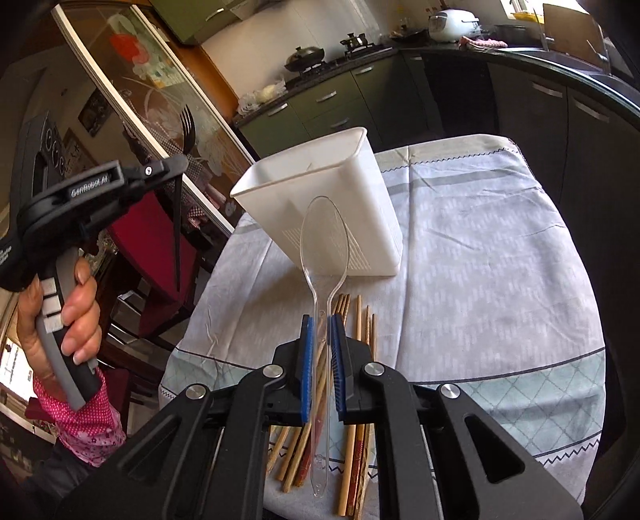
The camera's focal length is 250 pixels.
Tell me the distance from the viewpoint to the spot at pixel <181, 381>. 331 millimeters or so.
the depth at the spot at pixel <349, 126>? It's 1549 millimeters away.
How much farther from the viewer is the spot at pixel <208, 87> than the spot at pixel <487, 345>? 1137 millimeters.
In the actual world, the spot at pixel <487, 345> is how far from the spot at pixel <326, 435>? Estimated: 172 millimeters.
